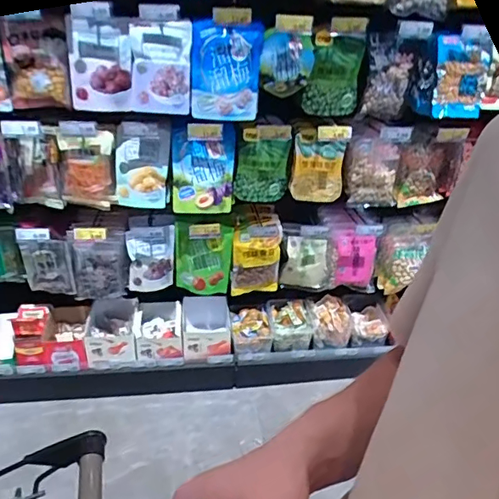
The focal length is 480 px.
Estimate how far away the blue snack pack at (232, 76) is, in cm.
134.7
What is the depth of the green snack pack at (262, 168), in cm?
157.6
